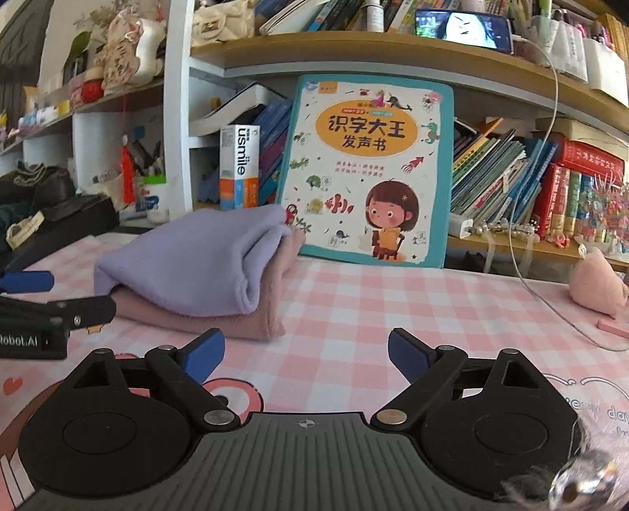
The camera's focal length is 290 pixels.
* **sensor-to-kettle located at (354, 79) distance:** not found
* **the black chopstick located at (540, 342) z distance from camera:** not in view
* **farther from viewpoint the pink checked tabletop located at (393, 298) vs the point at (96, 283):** the pink checked tabletop located at (393, 298)
